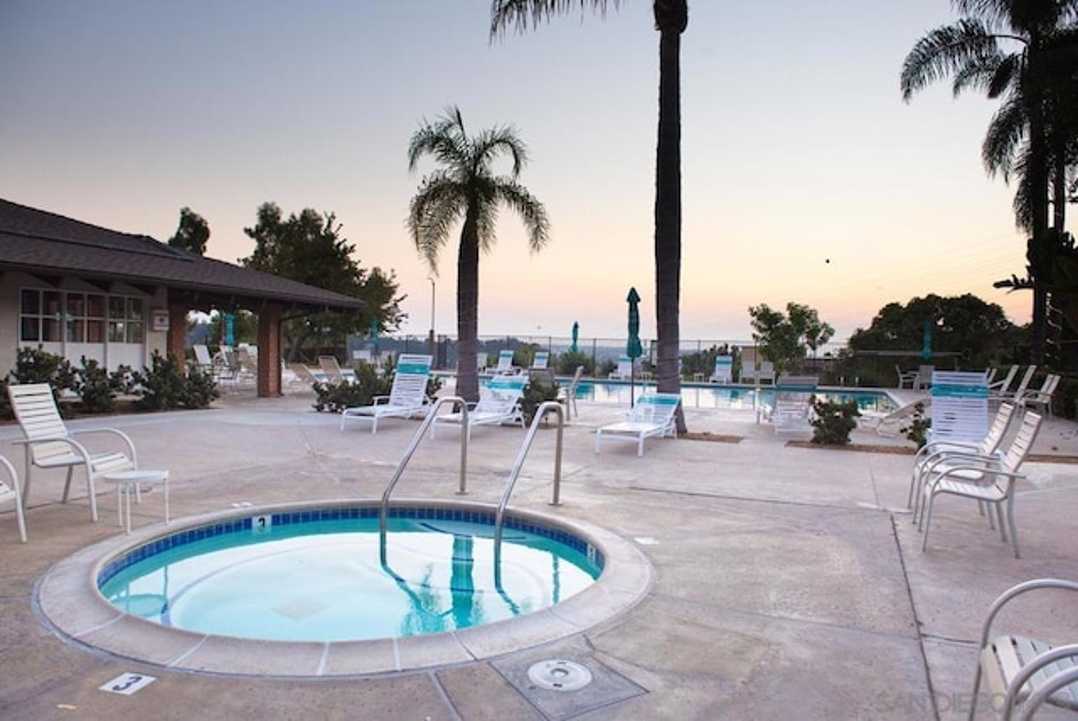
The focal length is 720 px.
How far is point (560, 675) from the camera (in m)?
2.96
